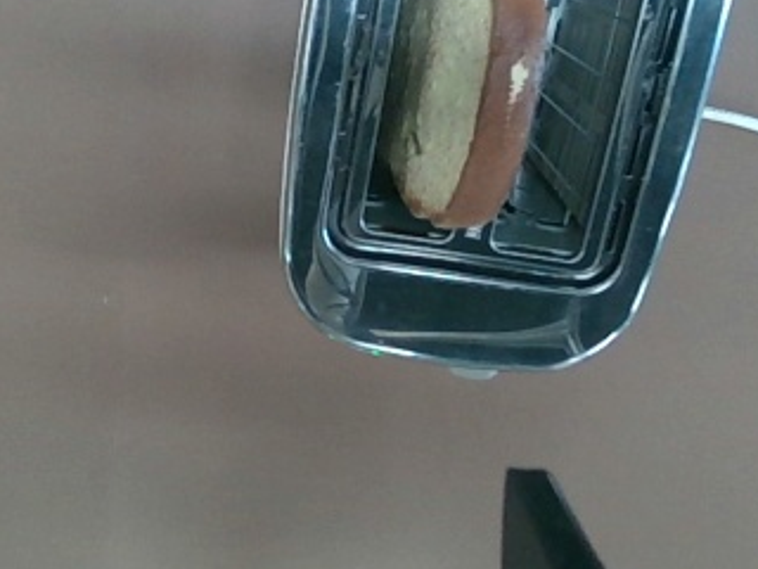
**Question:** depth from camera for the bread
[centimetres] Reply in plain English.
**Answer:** 30.5 centimeters from the camera.

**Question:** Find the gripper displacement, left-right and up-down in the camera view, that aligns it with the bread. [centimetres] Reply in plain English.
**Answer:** I'd say 6.7 centimeters to the right and 8.1 centimeters up.

